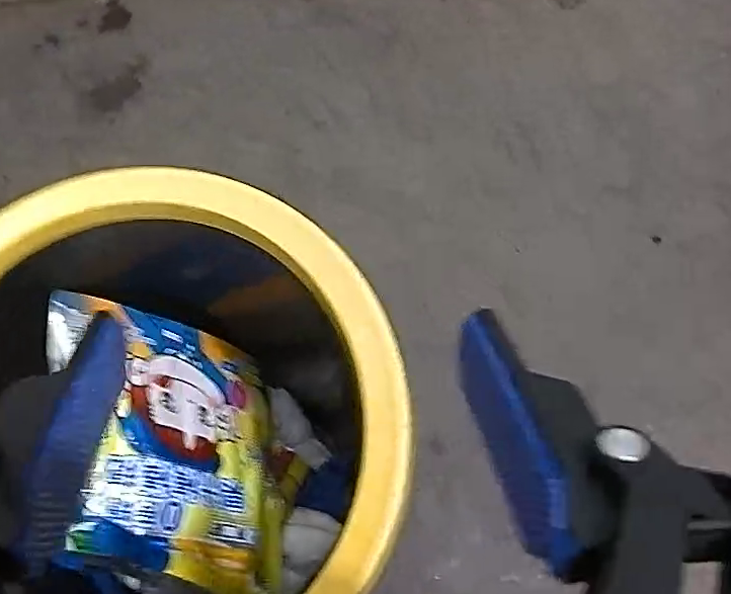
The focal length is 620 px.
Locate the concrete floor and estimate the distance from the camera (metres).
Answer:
[498,130], 0.931 metres

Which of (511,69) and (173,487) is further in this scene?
(511,69)

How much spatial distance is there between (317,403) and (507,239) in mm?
463

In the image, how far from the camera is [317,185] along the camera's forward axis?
2.951ft

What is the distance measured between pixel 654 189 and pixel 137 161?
81.8cm

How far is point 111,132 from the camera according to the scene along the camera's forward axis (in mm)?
966

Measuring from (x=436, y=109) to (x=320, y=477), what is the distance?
679mm

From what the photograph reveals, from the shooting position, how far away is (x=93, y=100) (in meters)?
1.005

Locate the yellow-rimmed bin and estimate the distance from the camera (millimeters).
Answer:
(387, 342), 260 millimeters

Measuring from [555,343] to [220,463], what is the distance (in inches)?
20.66

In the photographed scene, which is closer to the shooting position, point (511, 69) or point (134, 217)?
point (134, 217)

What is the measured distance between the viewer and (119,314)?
1.183ft

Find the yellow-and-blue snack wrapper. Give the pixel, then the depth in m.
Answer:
(184, 463), 0.341 m

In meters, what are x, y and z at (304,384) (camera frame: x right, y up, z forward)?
(-0.045, -0.066, 0.466)

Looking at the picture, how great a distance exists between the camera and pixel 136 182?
1.011 feet

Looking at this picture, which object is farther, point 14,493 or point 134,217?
point 134,217

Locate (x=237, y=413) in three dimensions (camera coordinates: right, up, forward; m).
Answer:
(-0.082, -0.078, 0.399)

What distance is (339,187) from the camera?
896 millimetres

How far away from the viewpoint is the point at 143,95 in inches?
39.43

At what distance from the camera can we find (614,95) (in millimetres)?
955
